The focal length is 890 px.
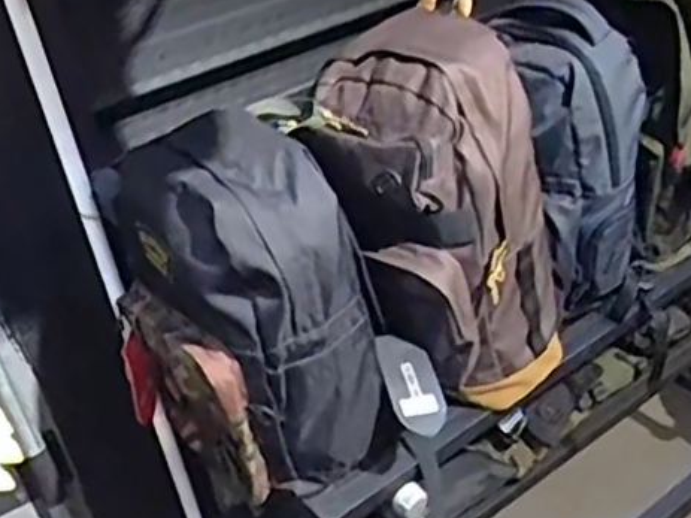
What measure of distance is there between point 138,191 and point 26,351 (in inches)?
12.89

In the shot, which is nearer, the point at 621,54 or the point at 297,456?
the point at 297,456

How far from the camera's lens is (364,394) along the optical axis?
1.016m

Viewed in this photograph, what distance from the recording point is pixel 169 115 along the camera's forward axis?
1.215 meters

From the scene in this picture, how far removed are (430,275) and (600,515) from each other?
1142 millimetres

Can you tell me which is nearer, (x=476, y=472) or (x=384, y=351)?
(x=384, y=351)

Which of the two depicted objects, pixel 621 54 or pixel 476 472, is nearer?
pixel 621 54

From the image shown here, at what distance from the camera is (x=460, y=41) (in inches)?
40.29

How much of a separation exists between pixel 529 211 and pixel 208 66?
463mm

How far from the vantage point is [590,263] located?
118.5 cm

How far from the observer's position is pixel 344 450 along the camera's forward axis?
103.0 cm

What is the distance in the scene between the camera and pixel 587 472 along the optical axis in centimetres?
193.1

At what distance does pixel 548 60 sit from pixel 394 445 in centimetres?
52.0

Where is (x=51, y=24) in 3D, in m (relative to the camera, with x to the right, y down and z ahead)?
(-0.350, -0.279, 1.091)

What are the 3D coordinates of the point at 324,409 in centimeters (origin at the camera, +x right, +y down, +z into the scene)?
(-2.3, 16.7, 98.6)

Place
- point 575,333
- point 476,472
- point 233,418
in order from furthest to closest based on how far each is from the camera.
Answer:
point 476,472
point 575,333
point 233,418

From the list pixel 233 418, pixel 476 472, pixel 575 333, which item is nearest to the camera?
pixel 233 418

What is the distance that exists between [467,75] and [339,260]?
9.59 inches

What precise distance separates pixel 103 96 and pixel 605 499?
1383mm

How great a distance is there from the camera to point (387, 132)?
3.170 feet

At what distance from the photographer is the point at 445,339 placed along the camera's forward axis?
1059mm

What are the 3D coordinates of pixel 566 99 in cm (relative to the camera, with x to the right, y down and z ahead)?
(27.8, -20.1, 111.5)

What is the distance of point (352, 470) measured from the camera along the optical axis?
1077 mm
